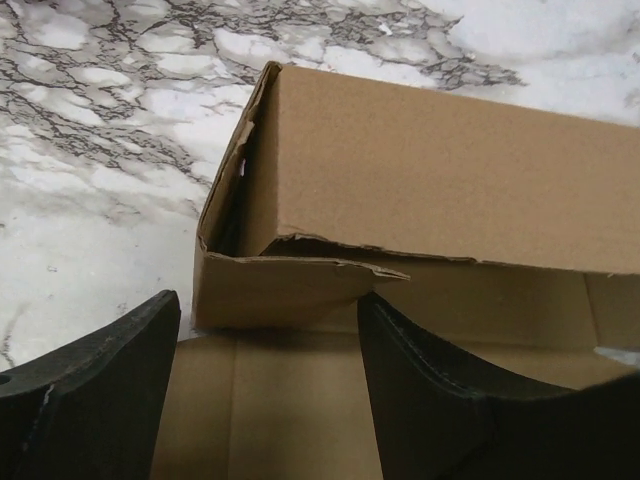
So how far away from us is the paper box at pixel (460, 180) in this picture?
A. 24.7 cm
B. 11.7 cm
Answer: B
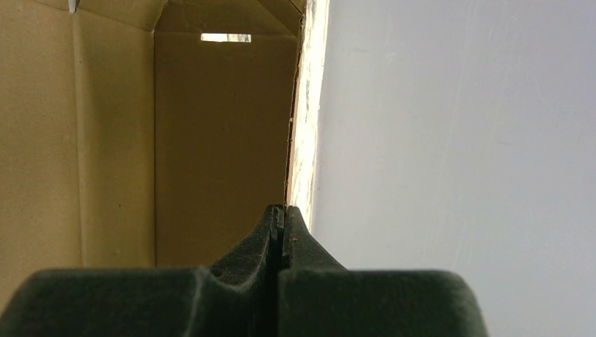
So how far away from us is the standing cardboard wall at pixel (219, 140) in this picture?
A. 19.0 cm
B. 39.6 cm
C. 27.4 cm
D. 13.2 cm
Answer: A
